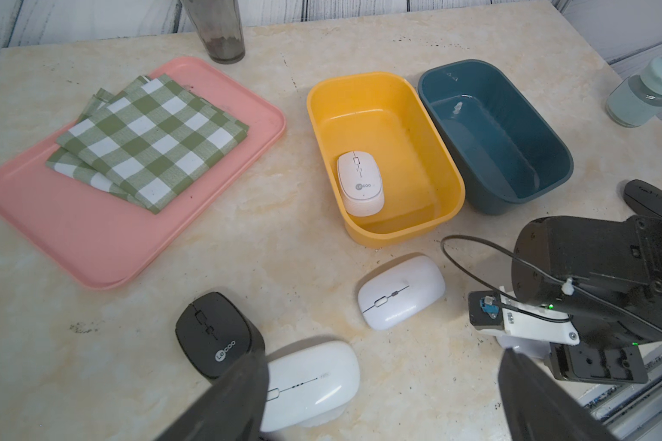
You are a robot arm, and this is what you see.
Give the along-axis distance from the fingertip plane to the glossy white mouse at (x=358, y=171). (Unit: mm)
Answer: The remaining forward travel before the fingers are even with the glossy white mouse at (x=358, y=171) is 294 mm.
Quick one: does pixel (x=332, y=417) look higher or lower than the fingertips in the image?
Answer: In the image, pixel (x=332, y=417) appears lower than the fingertips.
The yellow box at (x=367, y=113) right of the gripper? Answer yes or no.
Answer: no
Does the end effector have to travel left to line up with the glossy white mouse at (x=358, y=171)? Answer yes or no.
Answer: yes
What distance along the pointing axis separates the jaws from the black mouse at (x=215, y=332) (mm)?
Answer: For the fingertips to be even with the black mouse at (x=215, y=332), the arm must advance 134 mm.
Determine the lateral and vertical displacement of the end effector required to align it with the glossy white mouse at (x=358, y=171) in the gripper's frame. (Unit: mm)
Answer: The sideways and vertical offset from the gripper's axis to the glossy white mouse at (x=358, y=171) is 20 mm left and 59 mm down.
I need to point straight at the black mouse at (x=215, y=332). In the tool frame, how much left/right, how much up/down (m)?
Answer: The in-plane displacement from the gripper axis to the black mouse at (x=215, y=332) amounts to 0.156 m left and 0.153 m down.
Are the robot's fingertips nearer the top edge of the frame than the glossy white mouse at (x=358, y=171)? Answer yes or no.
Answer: No.
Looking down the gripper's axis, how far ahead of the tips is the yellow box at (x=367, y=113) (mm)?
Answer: The along-axis distance from the fingertips to the yellow box at (x=367, y=113) works out to 413 mm.
